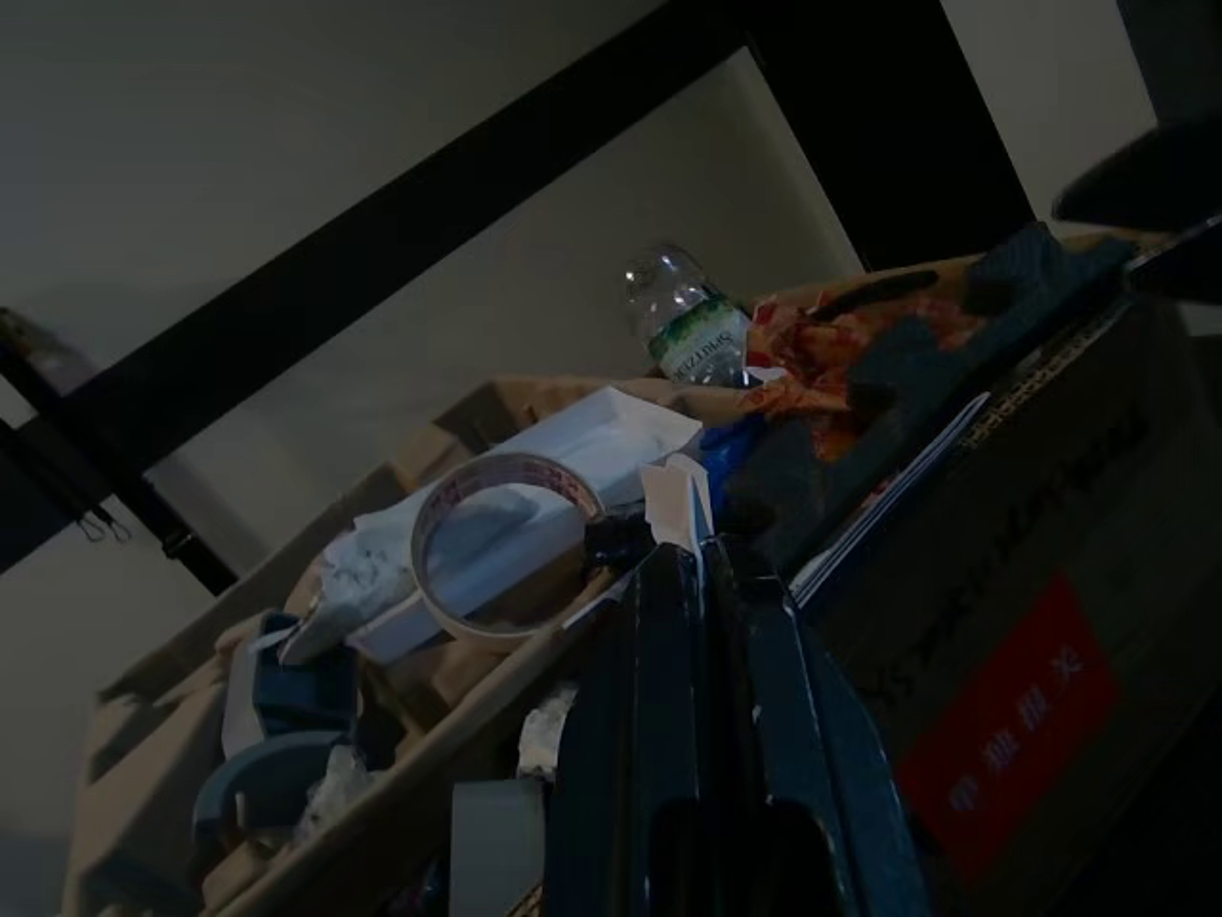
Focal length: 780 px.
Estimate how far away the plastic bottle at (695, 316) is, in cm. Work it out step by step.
Physical size ~ 6.2 cm
Edges: (654, 361), (718, 293)
Size in pixels = sqrt((718 - 654)**2 + (361 - 293)**2) = 93 px
Distance from the camera = focal length * physical size / size in pixels = 780 * 6.2 / 93 = 52.0 cm
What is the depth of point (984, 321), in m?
0.268
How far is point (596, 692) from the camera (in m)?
0.078
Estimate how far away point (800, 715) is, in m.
0.071
